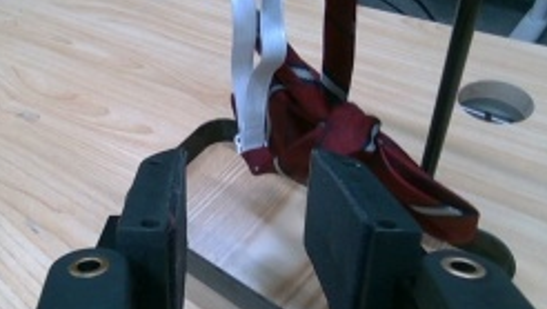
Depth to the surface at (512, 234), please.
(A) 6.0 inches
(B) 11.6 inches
(B) 11.6 inches
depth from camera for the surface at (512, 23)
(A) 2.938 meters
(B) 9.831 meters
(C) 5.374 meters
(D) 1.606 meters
(D) 1.606 meters
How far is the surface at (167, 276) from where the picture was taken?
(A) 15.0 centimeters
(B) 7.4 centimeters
(B) 7.4 centimeters
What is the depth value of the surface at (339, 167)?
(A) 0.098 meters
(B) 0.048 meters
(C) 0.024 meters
(A) 0.098 meters
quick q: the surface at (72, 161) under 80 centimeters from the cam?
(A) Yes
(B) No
(A) Yes
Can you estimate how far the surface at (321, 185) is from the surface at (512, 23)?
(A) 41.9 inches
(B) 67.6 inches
(B) 67.6 inches
